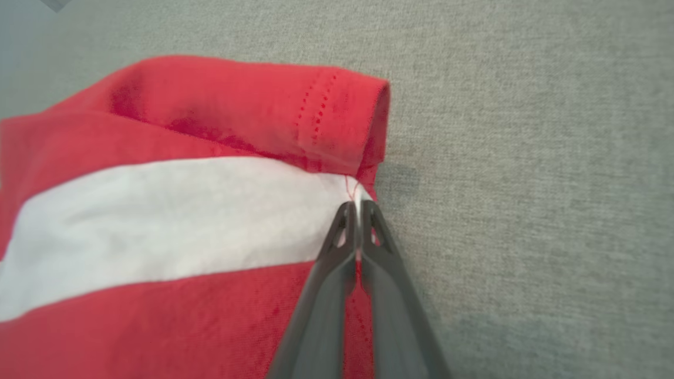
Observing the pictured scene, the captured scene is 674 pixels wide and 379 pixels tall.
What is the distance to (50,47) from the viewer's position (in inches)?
12.57

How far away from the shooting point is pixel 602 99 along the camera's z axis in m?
0.100

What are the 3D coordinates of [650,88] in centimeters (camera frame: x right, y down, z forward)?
(11.5, -3.7, 9.6)

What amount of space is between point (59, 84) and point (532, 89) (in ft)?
1.235

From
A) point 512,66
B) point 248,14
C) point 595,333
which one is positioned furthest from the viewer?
point 248,14

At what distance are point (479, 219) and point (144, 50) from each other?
266 millimetres

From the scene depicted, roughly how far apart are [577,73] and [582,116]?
0.065 ft

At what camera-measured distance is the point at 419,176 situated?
0.114m

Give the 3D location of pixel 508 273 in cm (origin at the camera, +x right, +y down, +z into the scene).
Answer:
(5.7, 2.8, 9.4)

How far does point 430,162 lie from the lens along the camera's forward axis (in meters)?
0.114

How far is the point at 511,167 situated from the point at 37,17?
104.0cm

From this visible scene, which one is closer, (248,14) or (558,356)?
(558,356)

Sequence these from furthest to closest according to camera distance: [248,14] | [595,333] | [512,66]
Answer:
[248,14] → [512,66] → [595,333]

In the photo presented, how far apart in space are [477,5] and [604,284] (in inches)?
5.09

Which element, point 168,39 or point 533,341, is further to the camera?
point 168,39

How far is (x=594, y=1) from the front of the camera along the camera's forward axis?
0.115m

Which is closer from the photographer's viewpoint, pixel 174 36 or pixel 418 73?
pixel 418 73

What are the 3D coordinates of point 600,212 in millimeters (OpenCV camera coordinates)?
(87, 8, 90)

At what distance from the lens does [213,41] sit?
0.197m

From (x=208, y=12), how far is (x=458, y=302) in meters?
0.251

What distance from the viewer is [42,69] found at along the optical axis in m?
0.300

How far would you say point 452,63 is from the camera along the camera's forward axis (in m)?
0.126

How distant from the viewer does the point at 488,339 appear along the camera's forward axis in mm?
90
